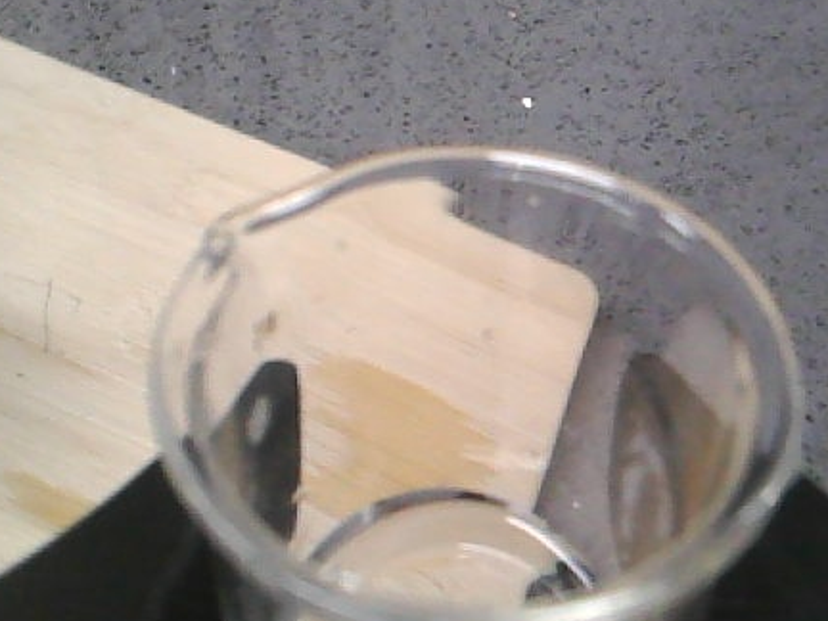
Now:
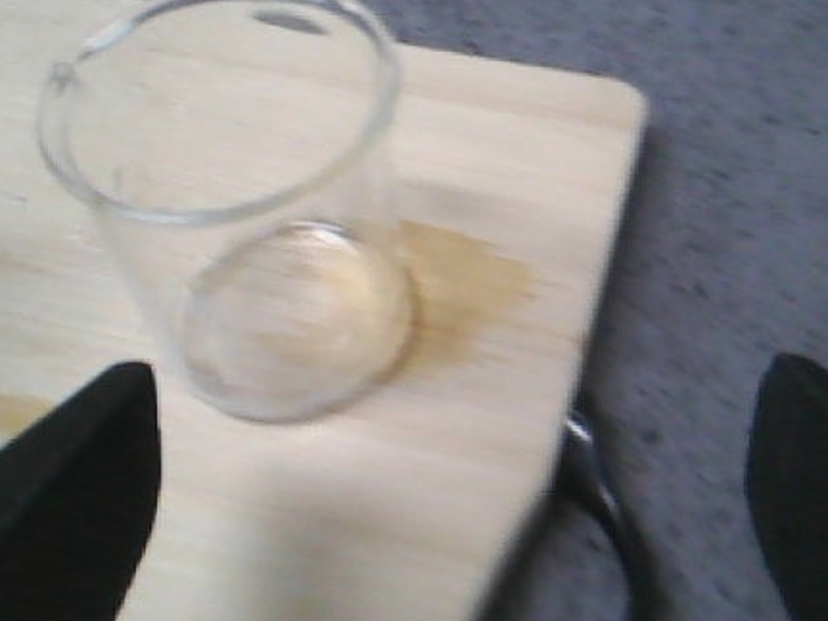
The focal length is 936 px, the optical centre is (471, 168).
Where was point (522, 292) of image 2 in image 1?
[485, 457]
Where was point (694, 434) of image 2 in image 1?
hidden
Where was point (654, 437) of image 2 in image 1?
hidden
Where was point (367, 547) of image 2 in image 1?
out of view
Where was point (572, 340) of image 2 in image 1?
hidden
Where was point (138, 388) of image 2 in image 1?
on the gripper
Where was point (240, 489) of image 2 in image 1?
hidden
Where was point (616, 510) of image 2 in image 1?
out of view
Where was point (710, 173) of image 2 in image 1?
hidden
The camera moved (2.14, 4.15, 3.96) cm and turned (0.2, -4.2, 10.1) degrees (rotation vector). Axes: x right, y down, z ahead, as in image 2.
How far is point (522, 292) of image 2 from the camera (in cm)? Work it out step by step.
Match in image 1: (485, 457)
Lens distortion: small
Corrected for the turn = (485, 457) rotated by (-0.2, 4.2, -10.1) degrees = (605, 449)
Disparity in y = 449 - 292 = 157 px
Pixels from centre = 449 - 168 = 281 px
Depth = (focal length * move down - pixels from centre * move ahead) / disparity = (936 * 4.15 - 281 * 3.96) / 157 = (3884.4 - 1112.76) / 157 = 2771.64 / 157 = 17.7 cm
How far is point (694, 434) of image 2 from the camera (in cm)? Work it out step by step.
Match in image 1: hidden, so can't triangulate
Depth by eye ~ 17.8 cm
